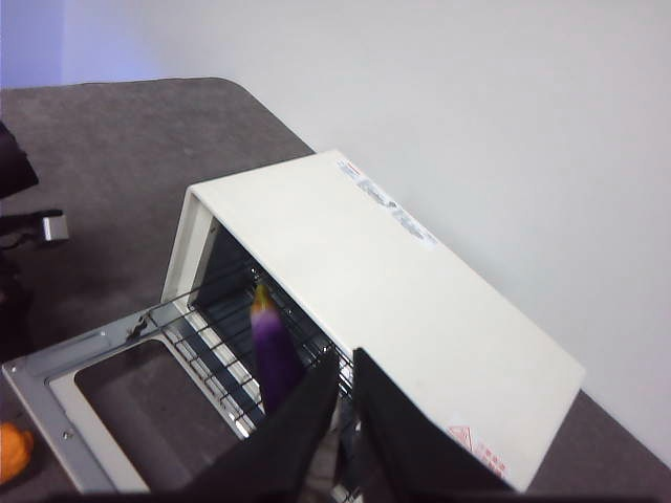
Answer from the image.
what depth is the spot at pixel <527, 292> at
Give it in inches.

29.5 inches

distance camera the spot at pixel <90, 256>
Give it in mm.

569 millimetres

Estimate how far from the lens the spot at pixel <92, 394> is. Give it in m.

0.459 metres

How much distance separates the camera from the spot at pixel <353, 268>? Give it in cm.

42.9 centimetres

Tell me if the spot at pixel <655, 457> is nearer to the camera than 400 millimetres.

no

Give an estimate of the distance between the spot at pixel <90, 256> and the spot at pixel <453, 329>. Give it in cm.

43.2 centimetres

